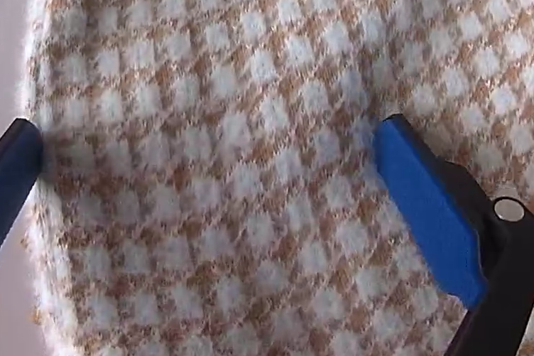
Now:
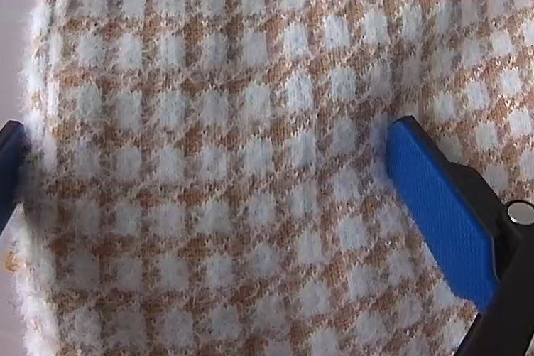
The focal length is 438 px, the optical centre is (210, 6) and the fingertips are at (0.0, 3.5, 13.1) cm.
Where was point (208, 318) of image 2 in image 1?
[226, 339]
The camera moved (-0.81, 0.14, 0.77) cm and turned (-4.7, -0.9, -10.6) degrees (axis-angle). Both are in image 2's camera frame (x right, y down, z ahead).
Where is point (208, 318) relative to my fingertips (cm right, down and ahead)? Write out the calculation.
Same point in image 1: (226, 339)
Lens distortion: too large to triangulate
Depth by eye: about 8.1 cm
Right of the camera: about 0.0 cm
Down from the camera: about 7.1 cm
Offset = (right, down, depth) - fingertips = (0.0, 7.1, 8.1) - (0.0, 3.5, 13.1) = (0.0, 3.6, -5.0) cm
Between the fingers? no
